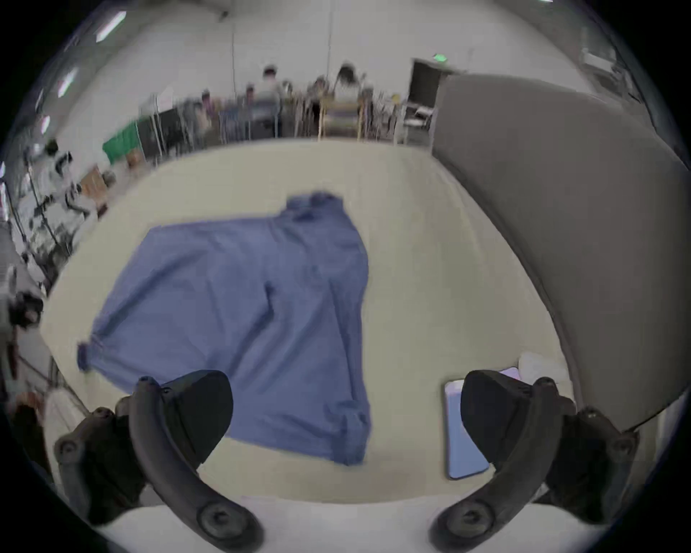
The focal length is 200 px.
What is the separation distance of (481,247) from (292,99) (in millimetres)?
3506

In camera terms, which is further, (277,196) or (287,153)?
(287,153)

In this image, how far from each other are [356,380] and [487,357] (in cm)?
23.9

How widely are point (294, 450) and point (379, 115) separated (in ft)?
12.746

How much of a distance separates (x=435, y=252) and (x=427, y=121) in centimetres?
450.9

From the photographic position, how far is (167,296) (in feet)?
1.067

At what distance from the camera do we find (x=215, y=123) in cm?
250.9

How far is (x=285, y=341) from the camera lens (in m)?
0.298

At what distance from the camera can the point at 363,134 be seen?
2727mm

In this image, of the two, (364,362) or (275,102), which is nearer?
(364,362)

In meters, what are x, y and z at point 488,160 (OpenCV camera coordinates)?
(0.504, -0.408, 0.527)

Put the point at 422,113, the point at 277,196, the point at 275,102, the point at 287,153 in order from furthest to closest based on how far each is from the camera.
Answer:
the point at 422,113, the point at 275,102, the point at 287,153, the point at 277,196

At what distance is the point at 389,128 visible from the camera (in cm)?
307.1

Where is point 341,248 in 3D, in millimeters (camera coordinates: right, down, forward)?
(-9, -60, 422)

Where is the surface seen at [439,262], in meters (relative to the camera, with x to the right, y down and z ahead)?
(0.210, -0.031, 0.425)

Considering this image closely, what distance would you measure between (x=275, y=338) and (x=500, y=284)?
1.614 ft

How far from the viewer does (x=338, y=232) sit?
451mm

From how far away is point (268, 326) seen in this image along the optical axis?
1.020ft

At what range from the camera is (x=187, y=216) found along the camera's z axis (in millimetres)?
509

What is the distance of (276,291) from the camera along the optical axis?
35.3 cm

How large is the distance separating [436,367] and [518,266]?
0.407 meters

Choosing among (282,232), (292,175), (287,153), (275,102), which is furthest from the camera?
(275,102)

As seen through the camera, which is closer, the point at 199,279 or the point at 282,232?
the point at 199,279
